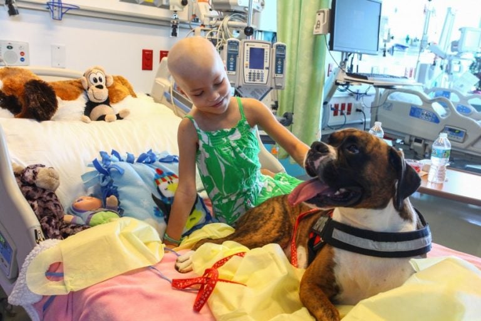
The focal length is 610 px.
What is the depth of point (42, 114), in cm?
246.2
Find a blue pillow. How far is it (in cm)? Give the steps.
Position in the image: (143, 187)
Endpoints: (92, 162), (212, 221)
Apparent size = √((212 − 92)² + (221 − 162)²) = 134 px
Physical size ≈ 48.2 cm
Depth = focal length × physical size / apparent size = 610 × 48.2 / 134 = 219.4 cm
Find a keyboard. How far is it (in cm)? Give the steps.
Position in the image: (379, 78)
Endpoints: (346, 74), (413, 81)
Apparent size = √((413 − 346)² + (81 − 74)²) = 67 px
Physical size ≈ 45.0 cm
Depth = focal length × physical size / apparent size = 610 × 45.0 / 67 = 409.7 cm
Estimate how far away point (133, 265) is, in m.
1.81
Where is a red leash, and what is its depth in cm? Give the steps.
Position in the image: (205, 282)
Endpoints: (177, 288), (245, 254)
Apparent size = √((245 − 177)² + (288 − 254)²) = 76 px
Physical size ≈ 21.4 cm
Depth = focal length × physical size / apparent size = 610 × 21.4 / 76 = 171.8 cm
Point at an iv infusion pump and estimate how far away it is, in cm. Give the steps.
Position in the image: (255, 63)
Endpoints: (222, 56), (285, 70)
Apparent size = √((285 − 222)² + (70 − 56)²) = 65 px
Physical size ≈ 32.7 cm
Depth = focal length × physical size / apparent size = 610 × 32.7 / 65 = 306.9 cm
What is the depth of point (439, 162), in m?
2.92
